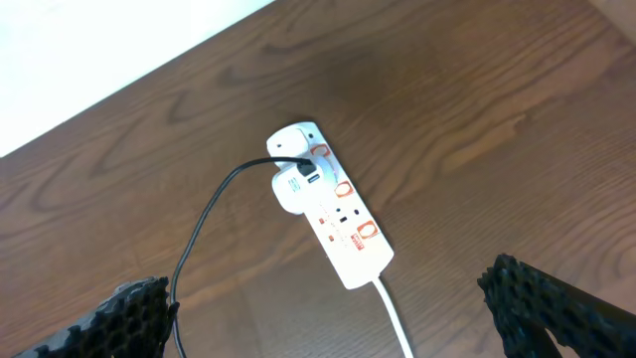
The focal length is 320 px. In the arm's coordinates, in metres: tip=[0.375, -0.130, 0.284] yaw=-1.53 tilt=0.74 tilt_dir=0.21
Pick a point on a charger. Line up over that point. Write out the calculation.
Charger: at (289, 189)
Spot straight below the gripper: (353, 282)
Offset right in the image: about -0.065 m
Offset up in the image: about 0.097 m
Image right, in the arm's axes = (cos(yaw), sin(yaw)) = (cos(-1.53), sin(-1.53)) = (0.041, -0.999)
Image up, in the arm's axes = (-sin(yaw), cos(yaw)) = (0.999, 0.041)
Move = offset right * image right + offset up * image up = -0.065 * (0.041, -0.999) + 0.097 * (0.999, 0.041) = (0.094, 0.069) m
Goal = tip + move = (0.375, -0.130) + (0.094, 0.069) = (0.469, -0.061) m
Length of the move = sqrt(0.094^2 + 0.069^2) = 0.117 m
Lined up before the move (within 0.02 m)? 0.117 >= 0.02, so no
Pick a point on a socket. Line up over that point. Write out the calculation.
Socket: at (330, 205)
Spot straight below the gripper: (353, 282)
Offset right in the image: about -0.025 m
Offset up in the image: about 0.085 m
Image right, in the arm's axes = (cos(yaw), sin(yaw)) = (cos(-1.53), sin(-1.53)) = (0.041, -0.999)
Image up, in the arm's axes = (-sin(yaw), cos(yaw)) = (0.999, 0.041)
Move = offset right * image right + offset up * image up = -0.025 * (0.041, -0.999) + 0.085 * (0.999, 0.041) = (0.084, 0.028) m
Goal = tip + move = (0.375, -0.130) + (0.084, 0.028) = (0.459, -0.102) m
Length of the move = sqrt(0.084^2 + 0.028^2) = 0.089 m
Lined up before the move (within 0.02 m)? 0.089 >= 0.02, so no
